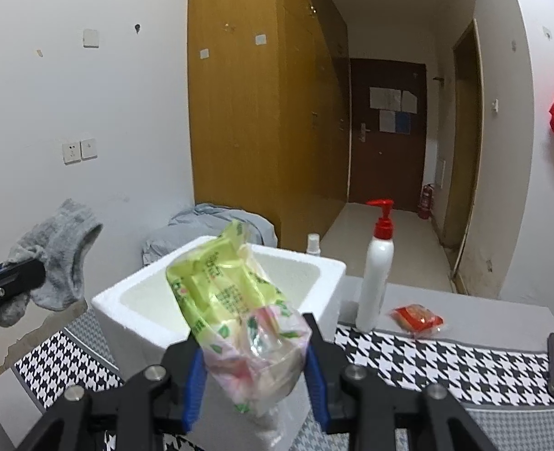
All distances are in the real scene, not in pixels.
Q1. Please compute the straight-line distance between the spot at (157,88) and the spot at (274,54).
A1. Estimated: 0.64 meters.

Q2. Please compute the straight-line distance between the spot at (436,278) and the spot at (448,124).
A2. Estimated: 1.74 meters.

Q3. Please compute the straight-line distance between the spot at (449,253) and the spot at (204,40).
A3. Estimated: 2.69 meters.

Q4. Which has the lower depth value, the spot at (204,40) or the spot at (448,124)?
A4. The spot at (204,40) is closer to the camera.

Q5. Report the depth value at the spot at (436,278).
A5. Estimated at 1.99 meters.

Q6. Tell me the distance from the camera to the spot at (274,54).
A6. That's 1.27 meters.

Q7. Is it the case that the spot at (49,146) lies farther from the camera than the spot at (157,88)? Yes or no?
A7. no

